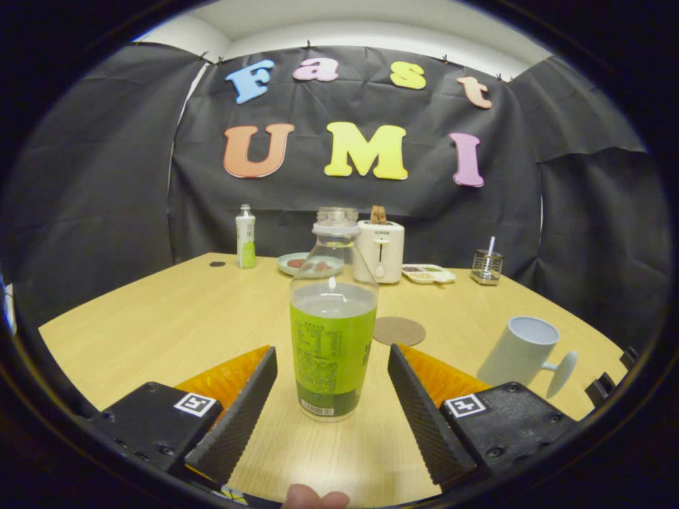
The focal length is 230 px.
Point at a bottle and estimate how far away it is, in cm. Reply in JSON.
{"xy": [332, 299], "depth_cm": 12.1}
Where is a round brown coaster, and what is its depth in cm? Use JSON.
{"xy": [398, 329], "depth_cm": 32.9}
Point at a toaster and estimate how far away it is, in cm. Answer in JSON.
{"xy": [379, 239], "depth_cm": 53.5}
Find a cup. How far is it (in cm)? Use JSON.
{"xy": [520, 338], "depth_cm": 14.8}
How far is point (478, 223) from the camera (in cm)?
80.6
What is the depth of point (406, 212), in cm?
82.0
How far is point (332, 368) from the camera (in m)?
0.126
